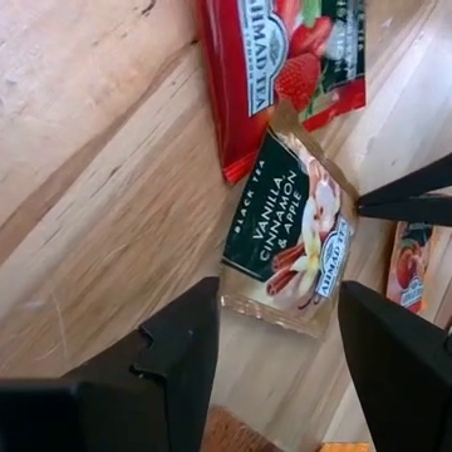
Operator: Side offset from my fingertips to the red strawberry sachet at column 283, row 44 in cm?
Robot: Estimate: 0.1 cm left.
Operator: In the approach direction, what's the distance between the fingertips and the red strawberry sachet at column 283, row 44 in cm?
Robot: Approximately 3.2 cm.
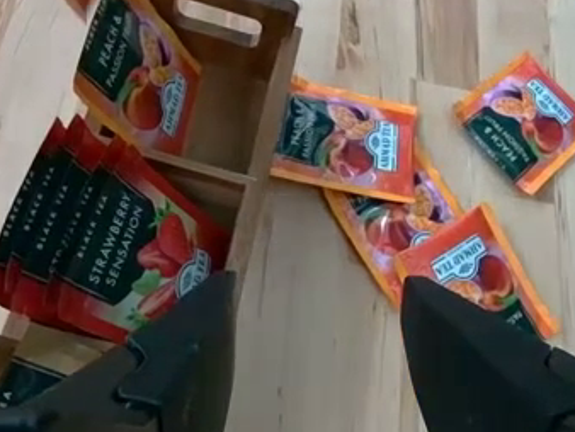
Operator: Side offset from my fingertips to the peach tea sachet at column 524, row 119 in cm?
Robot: Estimate: 13.1 cm right.
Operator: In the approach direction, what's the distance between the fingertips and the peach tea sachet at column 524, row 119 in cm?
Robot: Approximately 22.2 cm.
